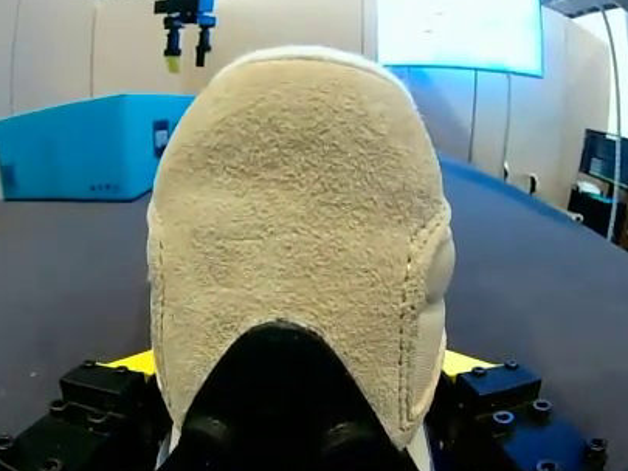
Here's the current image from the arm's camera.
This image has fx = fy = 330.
- Distance of pixel [518, 120] from the lens?
- Maybe 1.87 m.
- camera distance: pixel [399, 65] less than pixel [134, 341]? (Y/N)
- N
- How far from the camera would you say pixel [284, 42] is?
- 2.15 m from the camera.
- From pixel [284, 42], how far is pixel [157, 70]?
- Roughly 1.06 m in a straight line.
- am i right that pixel [506, 278] is further from camera than pixel [157, 70]
(Y/N)
- N
